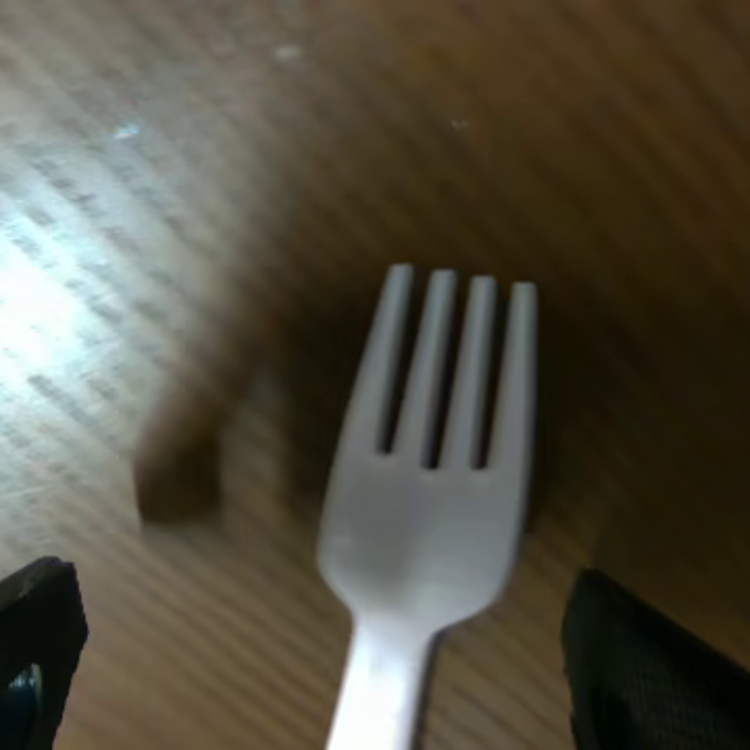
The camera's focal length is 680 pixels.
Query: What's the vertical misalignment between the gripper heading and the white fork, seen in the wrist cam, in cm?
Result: 1.5 centimeters up
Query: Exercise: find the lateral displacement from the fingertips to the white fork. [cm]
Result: 1.5 centimeters to the right
